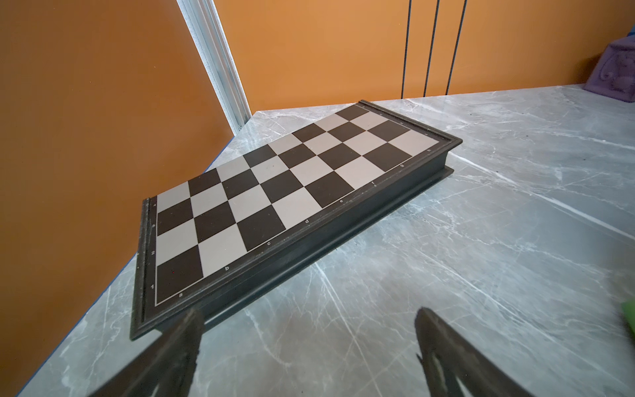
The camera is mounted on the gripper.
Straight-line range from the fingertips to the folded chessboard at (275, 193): 14.2 centimeters.
